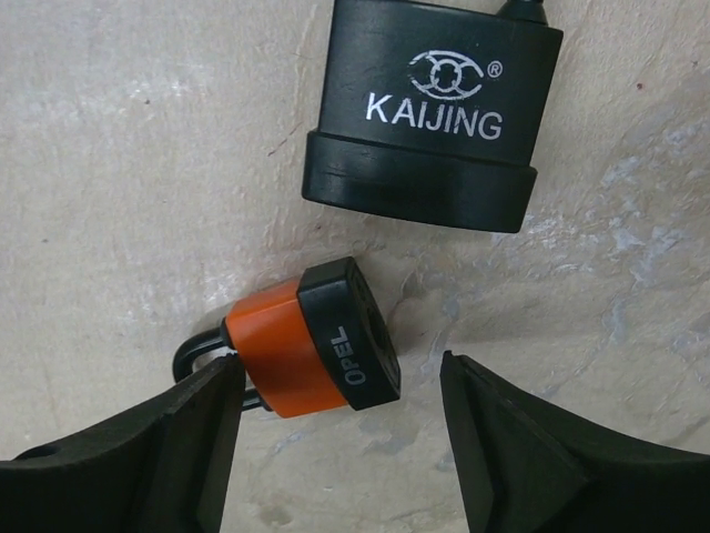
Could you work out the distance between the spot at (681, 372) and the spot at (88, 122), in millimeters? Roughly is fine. About 207 millimetres
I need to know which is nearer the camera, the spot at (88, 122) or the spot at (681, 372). The spot at (88, 122)
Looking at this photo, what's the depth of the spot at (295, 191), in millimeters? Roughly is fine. About 145 millimetres
